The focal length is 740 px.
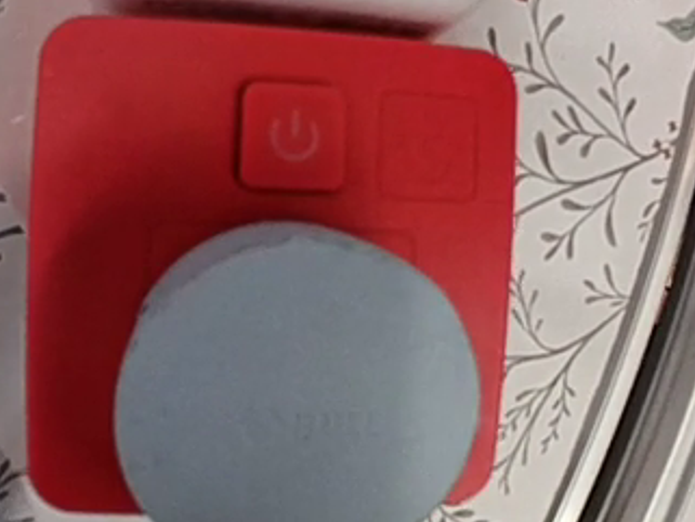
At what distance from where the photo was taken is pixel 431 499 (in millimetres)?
73

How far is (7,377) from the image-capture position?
0.153 meters

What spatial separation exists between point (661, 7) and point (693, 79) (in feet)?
0.090

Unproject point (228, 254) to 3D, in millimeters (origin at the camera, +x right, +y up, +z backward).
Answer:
(-11, 1, -67)

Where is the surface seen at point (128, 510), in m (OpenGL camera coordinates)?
(-0.025, -0.030, -0.082)

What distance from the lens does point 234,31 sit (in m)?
0.080

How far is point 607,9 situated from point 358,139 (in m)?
0.172

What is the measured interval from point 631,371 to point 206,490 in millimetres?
189

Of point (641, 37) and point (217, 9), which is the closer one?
point (217, 9)

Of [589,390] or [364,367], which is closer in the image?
[364,367]

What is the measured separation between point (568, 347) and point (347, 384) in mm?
158

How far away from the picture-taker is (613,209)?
0.220m

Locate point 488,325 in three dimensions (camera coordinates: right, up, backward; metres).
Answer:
(0.018, -0.008, -0.093)

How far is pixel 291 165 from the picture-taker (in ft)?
0.269

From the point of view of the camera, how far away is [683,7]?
0.235 metres

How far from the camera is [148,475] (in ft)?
0.215

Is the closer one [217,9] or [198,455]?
[198,455]

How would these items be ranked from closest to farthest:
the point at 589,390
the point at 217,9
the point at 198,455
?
the point at 198,455 → the point at 217,9 → the point at 589,390

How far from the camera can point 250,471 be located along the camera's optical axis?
0.067 m

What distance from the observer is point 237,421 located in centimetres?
6.7

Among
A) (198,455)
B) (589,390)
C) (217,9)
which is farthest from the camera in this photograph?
(589,390)

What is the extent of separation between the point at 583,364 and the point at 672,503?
6.9 centimetres
